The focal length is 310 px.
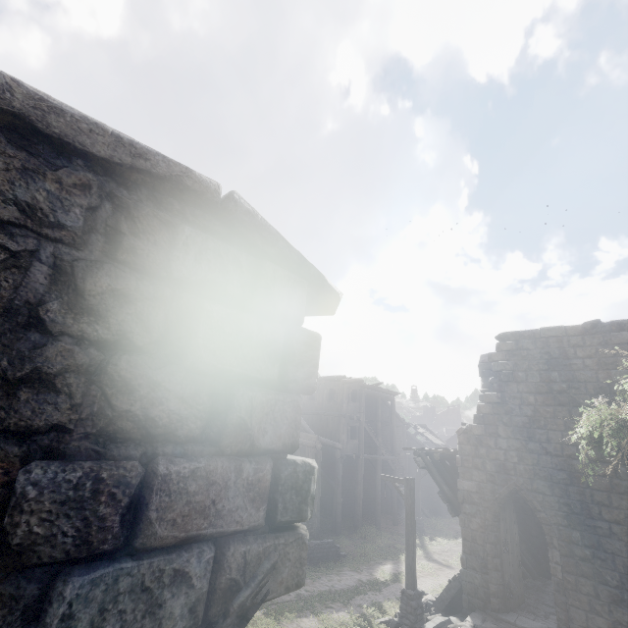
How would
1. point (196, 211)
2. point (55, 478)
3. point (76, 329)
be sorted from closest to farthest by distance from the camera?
point (55, 478) < point (76, 329) < point (196, 211)

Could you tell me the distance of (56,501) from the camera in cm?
124

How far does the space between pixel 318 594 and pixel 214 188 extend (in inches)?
597

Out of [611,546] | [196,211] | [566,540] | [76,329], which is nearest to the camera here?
[76,329]

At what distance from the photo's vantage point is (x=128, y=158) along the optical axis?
1688mm

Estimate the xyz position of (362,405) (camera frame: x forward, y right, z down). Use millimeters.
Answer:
(25719, 3978, 7515)

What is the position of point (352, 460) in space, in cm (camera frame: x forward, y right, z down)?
(2675, 330, 1250)

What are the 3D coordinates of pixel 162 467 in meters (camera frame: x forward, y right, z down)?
(1.53, -0.74, 0.75)

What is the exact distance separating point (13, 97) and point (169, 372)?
4.67 feet

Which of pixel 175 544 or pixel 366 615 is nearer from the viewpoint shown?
pixel 175 544

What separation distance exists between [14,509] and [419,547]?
86.6 ft

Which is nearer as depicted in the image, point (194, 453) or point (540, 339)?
point (194, 453)

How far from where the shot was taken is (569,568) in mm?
9711

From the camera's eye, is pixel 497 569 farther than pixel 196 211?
Yes

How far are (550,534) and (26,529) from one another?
46.3ft

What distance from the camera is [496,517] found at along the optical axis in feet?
37.3

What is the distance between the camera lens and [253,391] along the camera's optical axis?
6.40 feet

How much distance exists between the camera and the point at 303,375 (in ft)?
7.45

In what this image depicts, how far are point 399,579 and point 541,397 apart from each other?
10.9 meters

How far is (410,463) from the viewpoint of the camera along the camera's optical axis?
3453 cm

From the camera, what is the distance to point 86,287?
1494 mm

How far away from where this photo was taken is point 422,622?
422 inches

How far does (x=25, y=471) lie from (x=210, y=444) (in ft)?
2.55
